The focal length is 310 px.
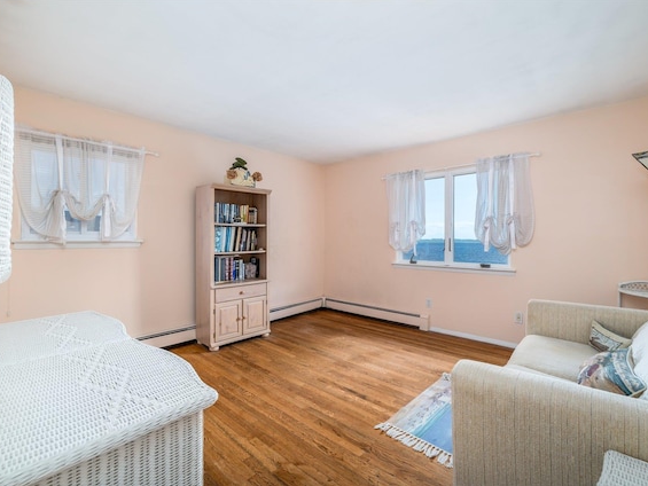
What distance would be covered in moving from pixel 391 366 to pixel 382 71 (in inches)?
98.0

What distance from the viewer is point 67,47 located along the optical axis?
2.01 meters

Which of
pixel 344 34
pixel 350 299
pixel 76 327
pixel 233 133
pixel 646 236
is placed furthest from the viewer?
pixel 350 299

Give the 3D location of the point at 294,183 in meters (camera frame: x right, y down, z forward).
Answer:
(-0.44, -0.90, 4.68)

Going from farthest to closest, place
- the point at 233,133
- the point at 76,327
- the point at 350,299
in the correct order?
the point at 350,299 > the point at 233,133 > the point at 76,327

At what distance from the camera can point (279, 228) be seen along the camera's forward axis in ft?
14.7

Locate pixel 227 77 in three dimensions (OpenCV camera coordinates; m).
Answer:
(-0.72, -1.25, 2.34)

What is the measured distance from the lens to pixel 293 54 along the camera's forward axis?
2.03 metres

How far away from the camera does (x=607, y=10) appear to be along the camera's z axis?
159 cm

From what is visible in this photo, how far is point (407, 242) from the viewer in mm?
4016

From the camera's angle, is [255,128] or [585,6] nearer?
[585,6]

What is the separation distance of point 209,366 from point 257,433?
119cm

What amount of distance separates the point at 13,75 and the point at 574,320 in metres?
4.46

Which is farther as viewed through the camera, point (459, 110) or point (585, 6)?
point (459, 110)

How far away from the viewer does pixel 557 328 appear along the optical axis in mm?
2164

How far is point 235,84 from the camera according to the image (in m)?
2.44

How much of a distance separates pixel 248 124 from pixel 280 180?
1253mm

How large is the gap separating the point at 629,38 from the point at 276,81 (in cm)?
230

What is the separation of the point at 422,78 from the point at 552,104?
4.55 feet

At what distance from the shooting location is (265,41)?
6.26 feet

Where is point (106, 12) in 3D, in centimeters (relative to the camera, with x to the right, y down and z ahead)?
(-117, -125, 170)

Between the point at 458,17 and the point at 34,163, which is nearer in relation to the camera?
the point at 458,17

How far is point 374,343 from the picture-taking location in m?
3.47
